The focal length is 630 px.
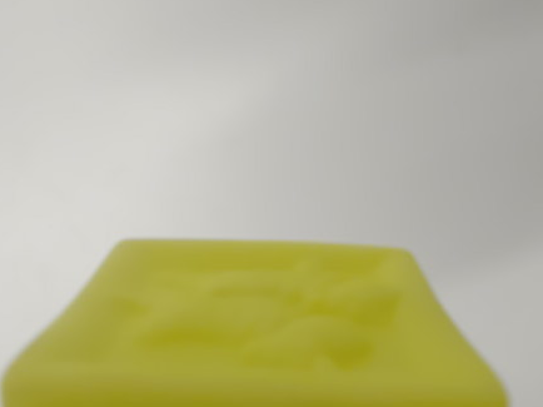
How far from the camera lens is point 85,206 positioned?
1.213 feet

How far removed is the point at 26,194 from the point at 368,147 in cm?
19.9

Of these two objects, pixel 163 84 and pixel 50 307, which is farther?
pixel 50 307

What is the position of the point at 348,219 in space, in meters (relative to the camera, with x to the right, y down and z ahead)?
(0.045, 0.010, 0.373)

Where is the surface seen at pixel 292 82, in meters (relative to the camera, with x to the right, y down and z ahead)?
(0.011, -0.067, 0.355)

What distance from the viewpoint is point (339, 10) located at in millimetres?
347

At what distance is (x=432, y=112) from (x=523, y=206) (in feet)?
0.25

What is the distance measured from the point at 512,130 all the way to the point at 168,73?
194 mm

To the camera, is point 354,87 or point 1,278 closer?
point 354,87

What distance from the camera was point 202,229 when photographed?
374mm

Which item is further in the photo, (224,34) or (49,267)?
(49,267)

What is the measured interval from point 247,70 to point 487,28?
0.13 meters

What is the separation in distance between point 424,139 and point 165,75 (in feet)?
0.49

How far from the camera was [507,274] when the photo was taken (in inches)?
14.95

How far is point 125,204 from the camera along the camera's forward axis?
37.0cm

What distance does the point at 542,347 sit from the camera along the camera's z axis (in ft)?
1.28

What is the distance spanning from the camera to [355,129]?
1.185 feet

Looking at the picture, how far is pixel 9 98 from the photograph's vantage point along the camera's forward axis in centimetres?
35.6

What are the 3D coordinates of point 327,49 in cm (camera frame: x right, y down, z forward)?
(3.0, -8.3, 35.1)

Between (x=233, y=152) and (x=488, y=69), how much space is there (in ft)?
0.48

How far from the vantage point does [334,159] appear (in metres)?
0.36
